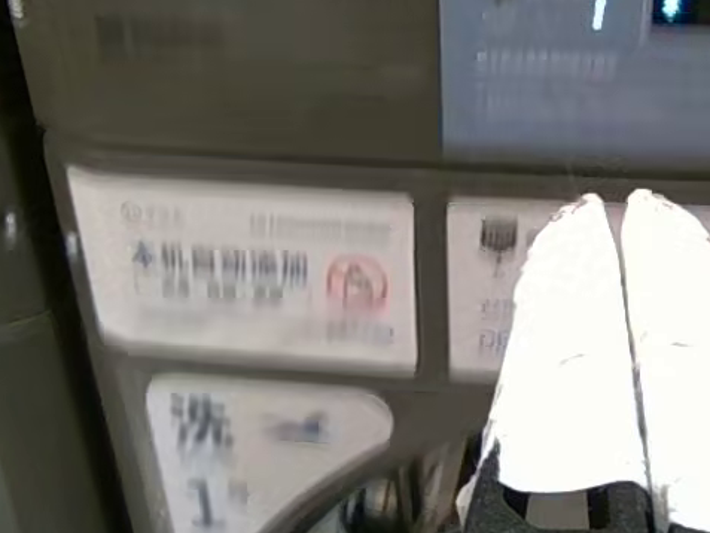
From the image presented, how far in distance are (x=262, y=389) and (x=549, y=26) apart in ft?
0.865

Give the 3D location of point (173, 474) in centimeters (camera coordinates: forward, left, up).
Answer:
(61.6, 10.5, -12.5)

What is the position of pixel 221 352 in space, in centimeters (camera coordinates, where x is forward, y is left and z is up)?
(56.1, 7.1, -4.7)

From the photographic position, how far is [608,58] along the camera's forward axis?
0.427 m

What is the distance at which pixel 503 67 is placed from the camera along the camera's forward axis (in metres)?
0.441

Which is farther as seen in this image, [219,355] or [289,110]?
[219,355]

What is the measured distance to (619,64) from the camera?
1.400 feet

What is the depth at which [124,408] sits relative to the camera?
0.609 meters

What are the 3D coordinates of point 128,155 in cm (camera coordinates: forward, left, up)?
(51.7, 11.0, 5.6)

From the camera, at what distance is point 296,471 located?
58.9cm

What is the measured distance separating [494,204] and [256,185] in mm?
120

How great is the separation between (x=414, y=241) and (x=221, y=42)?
0.433ft

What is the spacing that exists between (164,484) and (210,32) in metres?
0.290

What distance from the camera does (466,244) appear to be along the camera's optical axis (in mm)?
490

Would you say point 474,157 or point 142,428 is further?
point 142,428

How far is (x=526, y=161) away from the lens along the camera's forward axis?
0.460 m

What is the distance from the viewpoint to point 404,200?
0.486m

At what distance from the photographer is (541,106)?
1.461 ft

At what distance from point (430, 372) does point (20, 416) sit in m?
0.278

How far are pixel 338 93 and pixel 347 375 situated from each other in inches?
6.41

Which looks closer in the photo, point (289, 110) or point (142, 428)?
point (289, 110)
